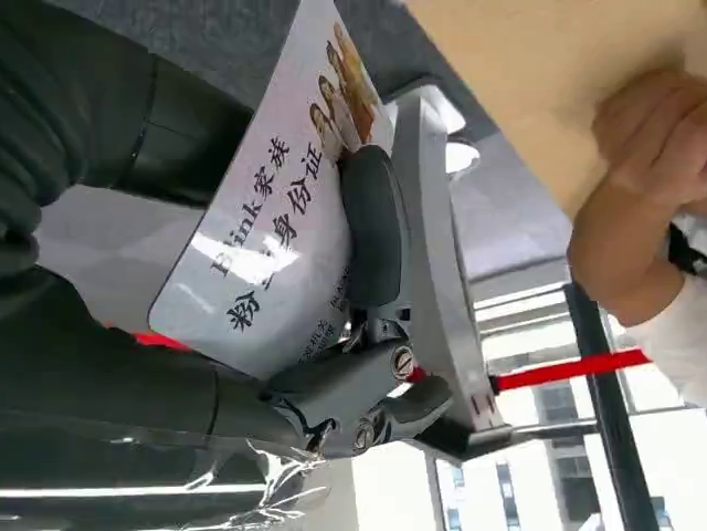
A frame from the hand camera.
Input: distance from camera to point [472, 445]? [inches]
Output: Point [472, 445] sits about 40.8 in away.
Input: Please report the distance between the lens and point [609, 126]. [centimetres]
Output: Looks like 32.7 cm.
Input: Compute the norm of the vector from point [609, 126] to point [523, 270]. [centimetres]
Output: roughly 318.8 cm
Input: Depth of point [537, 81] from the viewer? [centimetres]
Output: Its depth is about 30.8 cm.
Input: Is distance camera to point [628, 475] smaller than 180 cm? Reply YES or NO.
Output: NO
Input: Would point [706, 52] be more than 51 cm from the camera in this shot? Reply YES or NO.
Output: NO
